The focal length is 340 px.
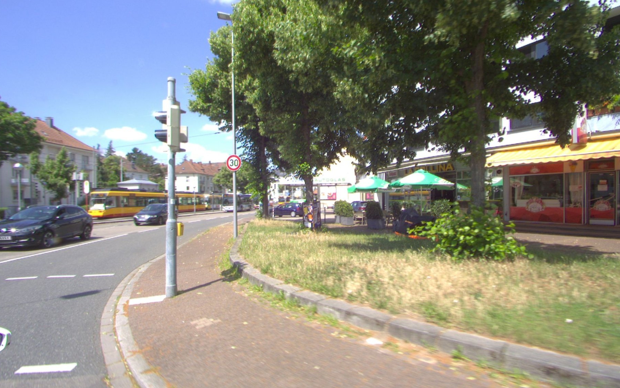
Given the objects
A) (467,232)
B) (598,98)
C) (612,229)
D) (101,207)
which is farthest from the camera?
(101,207)

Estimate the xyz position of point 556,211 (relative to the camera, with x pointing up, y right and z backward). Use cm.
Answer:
(-72, 1066, -1455)

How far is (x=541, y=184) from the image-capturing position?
1755 cm

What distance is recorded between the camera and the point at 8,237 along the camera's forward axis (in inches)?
434

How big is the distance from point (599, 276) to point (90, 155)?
219ft

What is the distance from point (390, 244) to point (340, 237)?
2.31 meters

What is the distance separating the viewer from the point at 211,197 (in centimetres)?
6653

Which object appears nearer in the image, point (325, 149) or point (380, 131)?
point (380, 131)

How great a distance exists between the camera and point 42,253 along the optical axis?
1023cm

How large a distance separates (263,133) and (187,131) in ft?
42.0

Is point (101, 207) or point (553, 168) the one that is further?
point (101, 207)

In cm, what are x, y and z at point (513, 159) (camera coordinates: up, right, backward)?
(135, 828, -1373)

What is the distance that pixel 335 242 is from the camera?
933cm

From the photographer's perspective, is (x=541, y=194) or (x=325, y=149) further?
(x=541, y=194)

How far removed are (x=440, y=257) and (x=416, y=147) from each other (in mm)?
3020

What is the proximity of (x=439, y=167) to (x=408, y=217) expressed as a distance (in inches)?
389

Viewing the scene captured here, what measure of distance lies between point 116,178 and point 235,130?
65.7 m

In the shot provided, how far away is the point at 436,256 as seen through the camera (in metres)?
6.64

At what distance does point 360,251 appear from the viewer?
7.68 m

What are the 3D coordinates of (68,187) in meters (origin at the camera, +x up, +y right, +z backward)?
(0.64, -26.26, -36.35)

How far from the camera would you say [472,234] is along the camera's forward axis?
5988mm

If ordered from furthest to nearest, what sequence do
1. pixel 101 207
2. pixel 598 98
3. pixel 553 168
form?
pixel 101 207 > pixel 553 168 > pixel 598 98

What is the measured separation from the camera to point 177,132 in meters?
5.00
